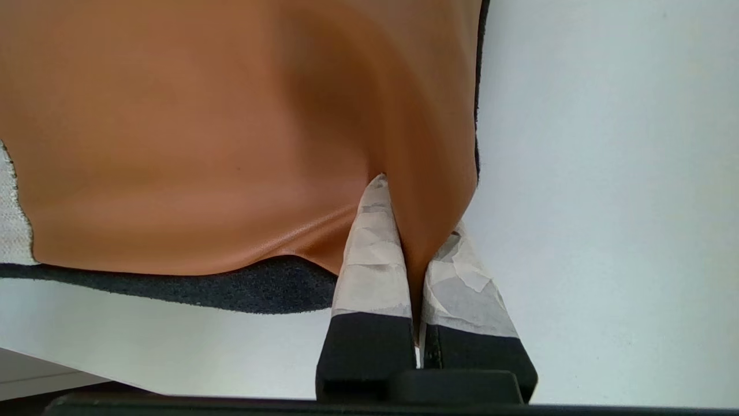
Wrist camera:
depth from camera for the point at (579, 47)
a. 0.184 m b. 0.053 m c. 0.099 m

a

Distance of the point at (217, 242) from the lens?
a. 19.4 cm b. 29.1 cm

a

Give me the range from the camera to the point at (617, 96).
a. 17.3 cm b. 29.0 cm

a

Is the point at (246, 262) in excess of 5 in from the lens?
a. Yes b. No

a

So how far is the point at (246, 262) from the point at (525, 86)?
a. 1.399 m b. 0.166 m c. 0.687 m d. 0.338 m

b

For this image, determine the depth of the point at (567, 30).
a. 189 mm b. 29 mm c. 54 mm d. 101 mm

a

